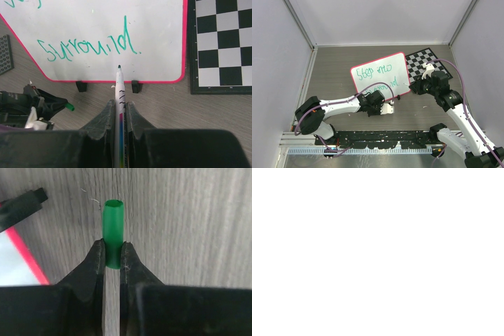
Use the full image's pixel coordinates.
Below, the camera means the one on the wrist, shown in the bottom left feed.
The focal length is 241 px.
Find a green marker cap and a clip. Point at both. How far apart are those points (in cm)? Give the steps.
Green marker cap: at (113, 229), depth: about 13.3 cm
Clip: at (14, 211), depth: about 13.7 cm
Difference across the image: about 5.7 cm
Depth difference = 13.7 - 13.3 = 0.4 cm
Distance = sqrt(difference across the image^2 + depth difference^2) = sqrt(5.7^2 + 0.4^2) = 5.7 cm
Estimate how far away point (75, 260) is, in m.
0.187
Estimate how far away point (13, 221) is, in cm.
13.8
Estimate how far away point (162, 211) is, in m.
0.161
